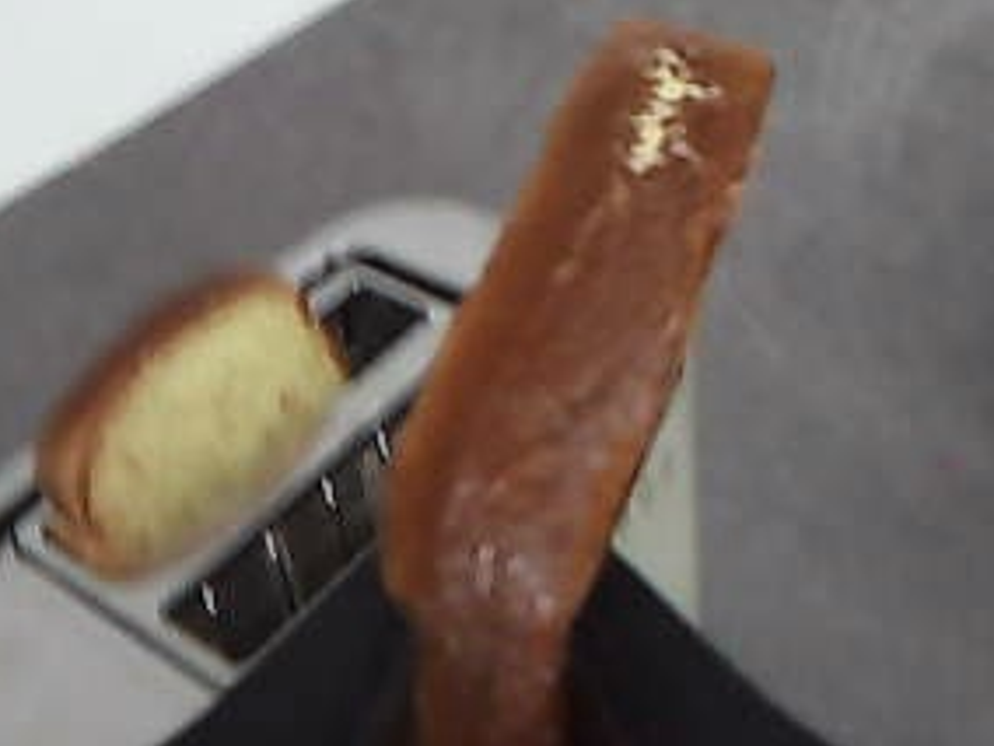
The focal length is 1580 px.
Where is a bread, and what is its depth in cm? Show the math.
Pixel: (208, 401)
Edges: (56, 539), (308, 312)
Size in pixels = sqrt((308 - 56)^2 + (539 - 312)^2) = 339 px
Actual size ≈ 10.0 cm
Depth = focal length * actual size / size in pixels = 1580 * 10.0 / 339 = 46.6 cm
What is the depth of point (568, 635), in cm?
10.7
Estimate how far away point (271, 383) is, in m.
0.492
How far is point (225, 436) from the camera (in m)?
0.484
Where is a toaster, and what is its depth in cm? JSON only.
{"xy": [36, 674], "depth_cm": 42.9}
